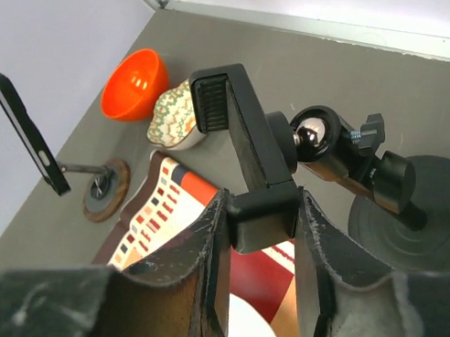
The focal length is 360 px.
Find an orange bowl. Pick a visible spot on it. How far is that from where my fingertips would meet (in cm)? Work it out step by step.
Where the fingertips would meet: pixel (267, 197), depth ~ 14.9 cm
Orange bowl: pixel (136, 82), depth ~ 52.8 cm
Ahead = object depth - fingertip depth = 52.8 - 14.9 = 37.9 cm
Right of the fingertips ~ -20.3 cm
Down from the fingertips ~ -11.9 cm
Distance = sqrt(ahead**2 + right**2 + down**2) = sqrt(37.9**2 + (-20.3)**2 + (-11.9)**2) = 44.6 cm
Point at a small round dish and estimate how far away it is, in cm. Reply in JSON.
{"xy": [173, 131], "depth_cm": 44.3}
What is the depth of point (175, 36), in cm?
60.3
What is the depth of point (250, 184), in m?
0.146
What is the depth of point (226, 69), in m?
0.149
